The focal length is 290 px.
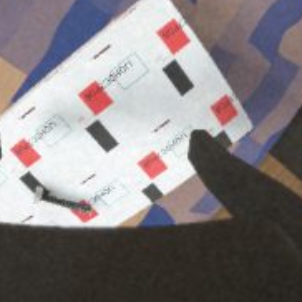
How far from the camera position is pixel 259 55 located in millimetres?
233

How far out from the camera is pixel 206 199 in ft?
0.94

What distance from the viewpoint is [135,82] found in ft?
0.51

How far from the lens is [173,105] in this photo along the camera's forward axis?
16.5cm

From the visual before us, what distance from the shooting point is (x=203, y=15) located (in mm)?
210

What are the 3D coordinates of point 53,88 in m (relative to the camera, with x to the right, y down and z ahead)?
(-0.052, -0.033, 0.149)

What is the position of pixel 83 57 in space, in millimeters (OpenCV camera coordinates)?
(-35, -49, 144)

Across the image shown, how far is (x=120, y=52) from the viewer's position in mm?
147

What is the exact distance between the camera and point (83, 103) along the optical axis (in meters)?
0.15

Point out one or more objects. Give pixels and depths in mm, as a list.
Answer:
- bolt [60, 201]: 172 mm
- box [110, 125]: 163 mm

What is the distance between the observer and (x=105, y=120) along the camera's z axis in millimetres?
161
